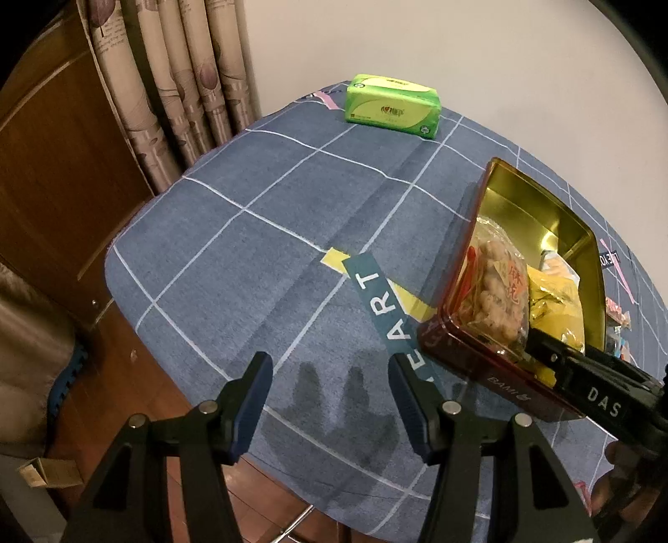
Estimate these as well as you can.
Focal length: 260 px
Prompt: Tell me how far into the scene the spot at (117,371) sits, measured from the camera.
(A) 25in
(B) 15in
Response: A

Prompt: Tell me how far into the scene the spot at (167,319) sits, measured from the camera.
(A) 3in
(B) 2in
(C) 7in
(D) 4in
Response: C

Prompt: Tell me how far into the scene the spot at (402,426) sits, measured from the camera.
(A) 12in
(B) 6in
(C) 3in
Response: B

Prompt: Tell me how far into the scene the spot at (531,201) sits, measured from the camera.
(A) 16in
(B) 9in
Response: B

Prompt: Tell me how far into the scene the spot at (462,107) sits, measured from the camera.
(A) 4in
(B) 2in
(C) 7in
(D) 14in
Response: D

